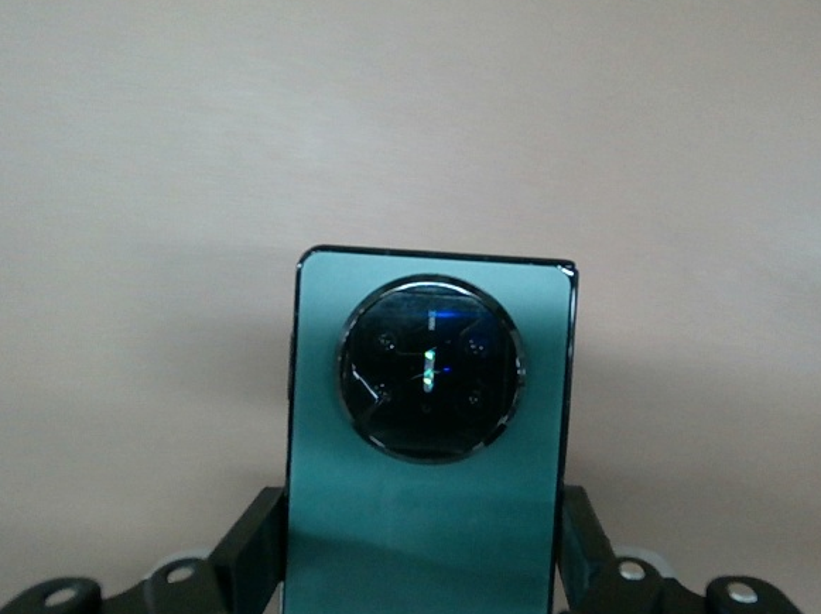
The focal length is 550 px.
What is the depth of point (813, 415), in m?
0.242
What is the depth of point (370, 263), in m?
0.134
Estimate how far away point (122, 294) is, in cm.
20.6
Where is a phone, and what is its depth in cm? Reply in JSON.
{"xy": [431, 364], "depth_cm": 13.1}
